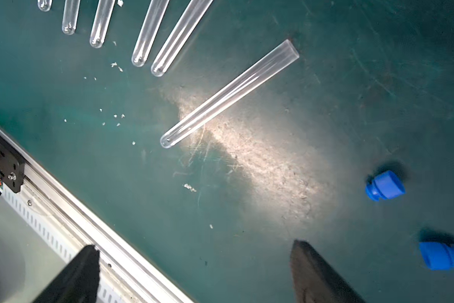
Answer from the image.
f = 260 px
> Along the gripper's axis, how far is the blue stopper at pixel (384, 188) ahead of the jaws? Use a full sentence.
In the pointing direction, the distance still to close between the jaws and the blue stopper at pixel (384, 188) is 8 cm.
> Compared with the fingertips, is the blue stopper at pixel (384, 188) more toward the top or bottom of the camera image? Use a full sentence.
The blue stopper at pixel (384, 188) is nearer the top of the camera image than the fingertips.
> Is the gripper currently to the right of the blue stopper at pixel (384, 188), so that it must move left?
Nope
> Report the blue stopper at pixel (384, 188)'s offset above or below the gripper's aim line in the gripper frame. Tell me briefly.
Move the gripper 3 cm down.
